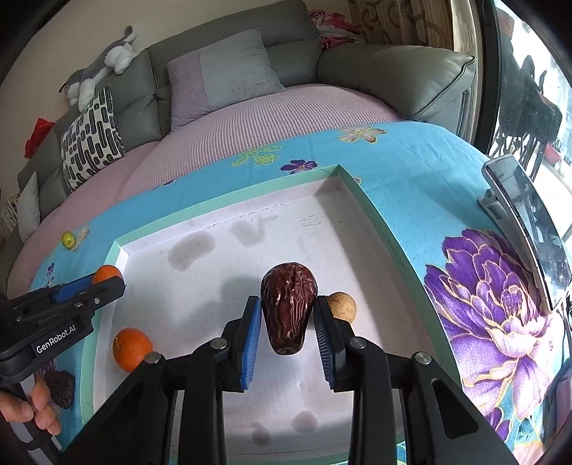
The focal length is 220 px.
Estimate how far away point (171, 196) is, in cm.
30.7
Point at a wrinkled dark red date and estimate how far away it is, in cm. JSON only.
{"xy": [289, 307], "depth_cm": 11.0}
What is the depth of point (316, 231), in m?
0.199
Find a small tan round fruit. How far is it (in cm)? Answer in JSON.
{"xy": [343, 306], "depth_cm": 12.4}
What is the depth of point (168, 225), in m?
0.227
